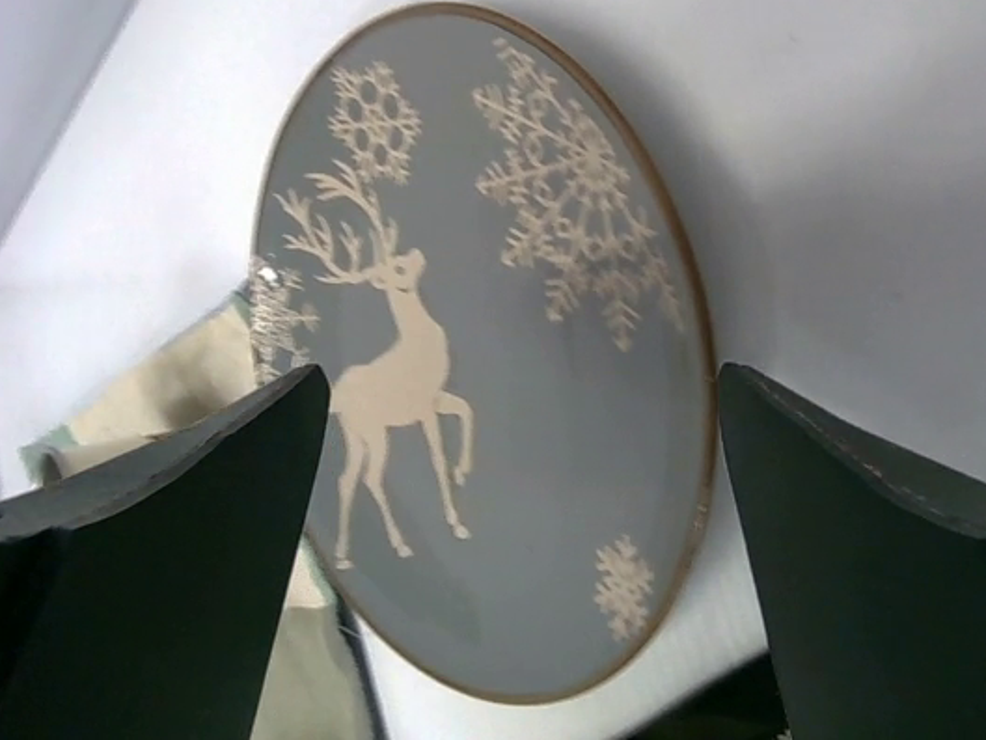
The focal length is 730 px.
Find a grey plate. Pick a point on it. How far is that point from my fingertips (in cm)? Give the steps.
Where the fingertips would meet: at (520, 388), depth ≈ 14.9 cm
Grey plate: at (474, 254), depth ≈ 22.5 cm
Forward = object depth − fingertip depth = 22.5 − 14.9 = 7.6 cm
Right of the fingertips ≈ -1.5 cm
Down from the fingertips ≈ -3.2 cm
Total distance = √(forward² + right² + down²) = √(7.6² + (-1.5)² + (-3.2)²) = 8.4 cm
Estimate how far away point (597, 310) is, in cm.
19.1
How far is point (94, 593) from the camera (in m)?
0.07
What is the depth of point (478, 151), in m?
0.22
